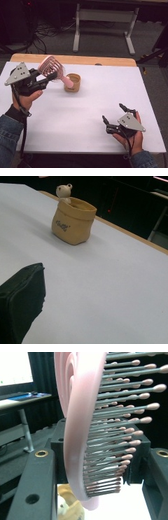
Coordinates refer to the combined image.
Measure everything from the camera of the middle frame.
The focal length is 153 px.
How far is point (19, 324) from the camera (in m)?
0.063
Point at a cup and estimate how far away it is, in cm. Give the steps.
Position in the image: (72, 223)
Endpoints: (55, 212), (94, 217)
Size in the image = √((94 − 55)² + (217 − 212)²) = 39 px
Physical size ≈ 8.0 cm
Distance = focal length × physical size / size in the image = 153 × 8.0 / 39 = 31.4 cm
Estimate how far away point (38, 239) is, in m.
0.300
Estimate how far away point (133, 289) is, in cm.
25.3
